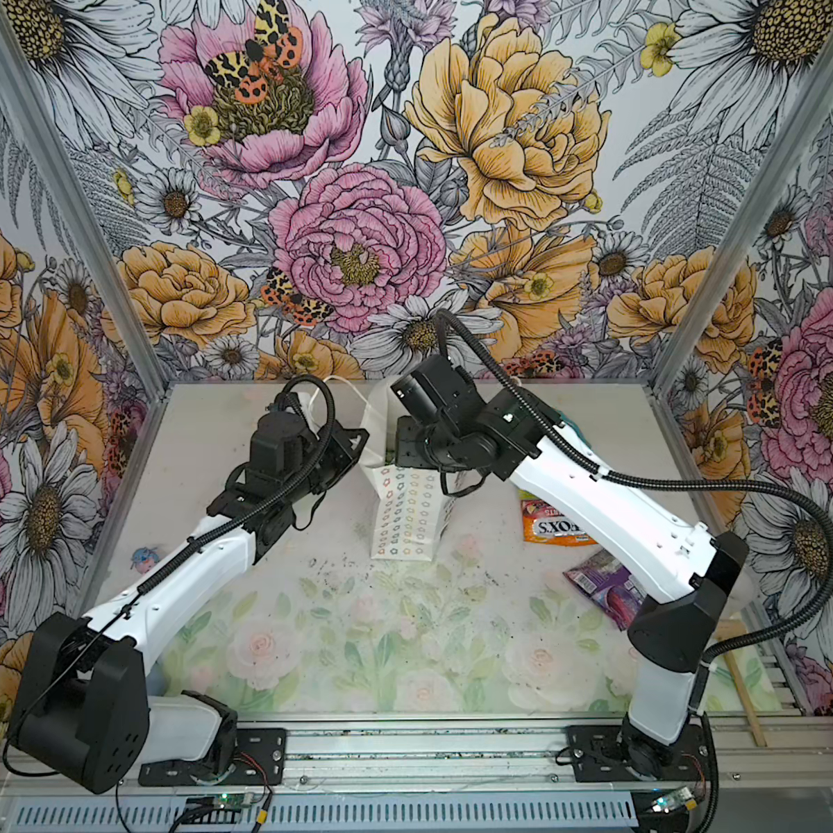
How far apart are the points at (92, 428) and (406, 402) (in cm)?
73.4
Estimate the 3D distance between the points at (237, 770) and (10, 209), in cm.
88.5
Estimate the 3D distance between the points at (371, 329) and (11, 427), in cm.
67.8
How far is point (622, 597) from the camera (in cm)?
87.9
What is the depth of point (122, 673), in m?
0.41
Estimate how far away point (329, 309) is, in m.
1.12
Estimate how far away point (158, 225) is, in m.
0.98
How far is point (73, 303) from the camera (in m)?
0.94
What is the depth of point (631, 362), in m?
1.24
